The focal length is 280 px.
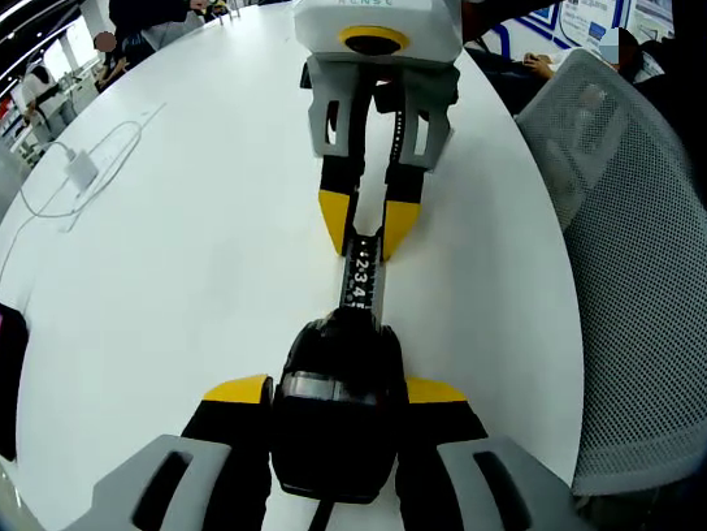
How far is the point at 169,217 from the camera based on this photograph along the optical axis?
22.9 cm

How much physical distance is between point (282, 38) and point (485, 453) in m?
0.813

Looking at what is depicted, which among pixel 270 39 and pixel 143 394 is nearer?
pixel 143 394

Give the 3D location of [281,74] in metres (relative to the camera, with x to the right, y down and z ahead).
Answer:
(-0.121, -0.323, 0.376)

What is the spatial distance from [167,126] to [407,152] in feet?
1.303

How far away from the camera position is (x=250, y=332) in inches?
7.14

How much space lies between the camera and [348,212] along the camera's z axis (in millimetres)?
179

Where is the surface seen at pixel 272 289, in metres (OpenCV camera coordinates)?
(-0.060, 0.018, 0.196)

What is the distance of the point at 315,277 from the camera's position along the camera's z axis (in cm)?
20.0

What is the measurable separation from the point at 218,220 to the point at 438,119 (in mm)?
198

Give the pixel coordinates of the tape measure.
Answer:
(338, 410)

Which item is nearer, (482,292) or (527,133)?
(482,292)

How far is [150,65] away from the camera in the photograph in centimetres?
59.1

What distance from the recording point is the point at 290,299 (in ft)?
0.633

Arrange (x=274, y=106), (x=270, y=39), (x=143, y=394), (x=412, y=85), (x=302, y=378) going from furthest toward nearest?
(x=270, y=39) > (x=274, y=106) > (x=143, y=394) > (x=412, y=85) > (x=302, y=378)

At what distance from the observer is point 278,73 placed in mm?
381

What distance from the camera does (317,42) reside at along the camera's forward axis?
0.095 metres

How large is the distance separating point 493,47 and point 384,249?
3919mm
